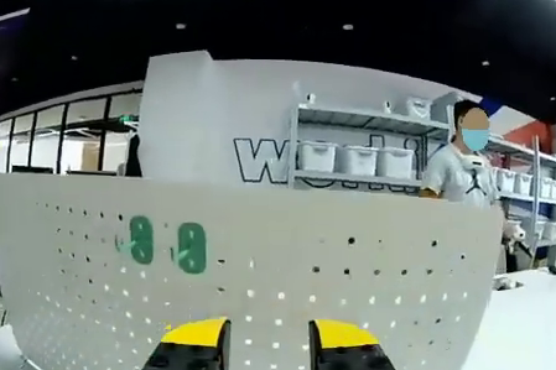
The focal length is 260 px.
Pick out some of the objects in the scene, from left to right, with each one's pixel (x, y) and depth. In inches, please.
white storage bin: [315, 156]; 81.1 in
white storage bin: [351, 160]; 81.6 in
metal shelf: [359, 119]; 87.3 in
white storage bin: [391, 162]; 81.5 in
white storage bin: [417, 108]; 83.4 in

